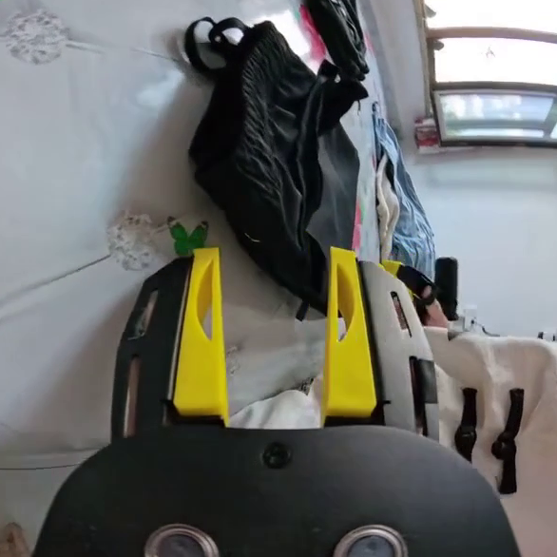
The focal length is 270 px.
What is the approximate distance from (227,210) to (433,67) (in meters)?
2.378

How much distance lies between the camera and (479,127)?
159.3 cm

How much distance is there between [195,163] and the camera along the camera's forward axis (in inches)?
6.20

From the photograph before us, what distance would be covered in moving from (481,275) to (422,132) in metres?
1.252

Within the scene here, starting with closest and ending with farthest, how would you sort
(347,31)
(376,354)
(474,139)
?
1. (376,354)
2. (347,31)
3. (474,139)

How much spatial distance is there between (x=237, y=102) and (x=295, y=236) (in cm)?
9.4

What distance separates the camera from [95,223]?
10.4 cm

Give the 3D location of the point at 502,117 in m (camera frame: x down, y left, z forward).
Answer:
(-1.236, -1.818, 1.429)

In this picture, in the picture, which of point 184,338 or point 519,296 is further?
point 519,296

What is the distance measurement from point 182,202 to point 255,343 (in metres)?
0.134

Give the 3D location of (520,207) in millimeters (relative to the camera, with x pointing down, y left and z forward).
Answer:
(-487, -1868, 1500)

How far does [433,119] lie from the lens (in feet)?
5.597

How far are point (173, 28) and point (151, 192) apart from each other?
0.120 m

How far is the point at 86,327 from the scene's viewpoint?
10.2 centimetres

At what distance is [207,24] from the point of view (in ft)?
0.475

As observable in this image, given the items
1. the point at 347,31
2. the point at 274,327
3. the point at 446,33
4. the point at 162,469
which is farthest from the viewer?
the point at 446,33

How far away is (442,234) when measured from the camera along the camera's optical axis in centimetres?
183.3

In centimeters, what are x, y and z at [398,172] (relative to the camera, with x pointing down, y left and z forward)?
(-46.0, -53.6, 105.5)

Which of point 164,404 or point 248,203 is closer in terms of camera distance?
point 164,404

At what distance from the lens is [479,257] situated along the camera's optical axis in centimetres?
165.8

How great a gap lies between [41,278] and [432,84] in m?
2.510

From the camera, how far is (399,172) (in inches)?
41.48

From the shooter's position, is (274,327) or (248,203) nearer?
(248,203)
